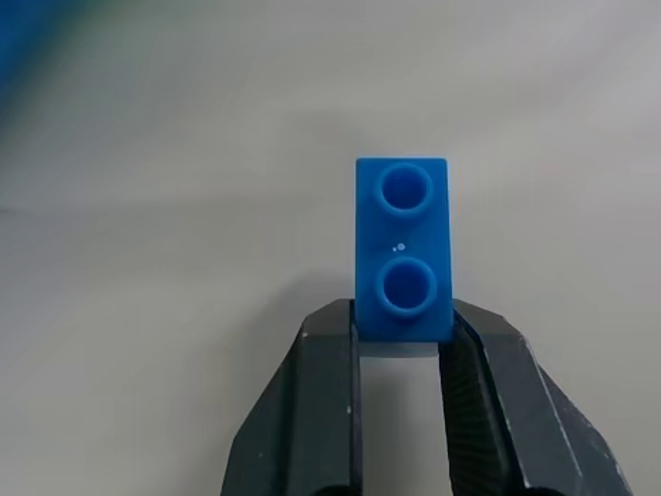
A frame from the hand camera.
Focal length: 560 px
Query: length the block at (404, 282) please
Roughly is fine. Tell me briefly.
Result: I'd guess 3 cm.
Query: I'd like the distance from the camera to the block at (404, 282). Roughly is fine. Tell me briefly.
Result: The depth is 9 cm.
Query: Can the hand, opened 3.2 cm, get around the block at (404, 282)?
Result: yes
